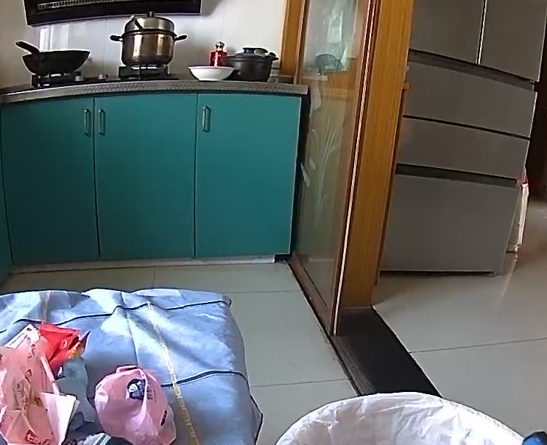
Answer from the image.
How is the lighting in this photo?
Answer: The room is lit by daylight, with bright patches on the blue cloth and shinier areas on the floor.
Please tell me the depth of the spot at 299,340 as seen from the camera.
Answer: Approximately 1.44 m.
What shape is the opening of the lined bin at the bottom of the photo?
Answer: Round
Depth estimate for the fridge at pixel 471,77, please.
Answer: Approximately 1.74 m.
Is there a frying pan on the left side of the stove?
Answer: Yes, there is
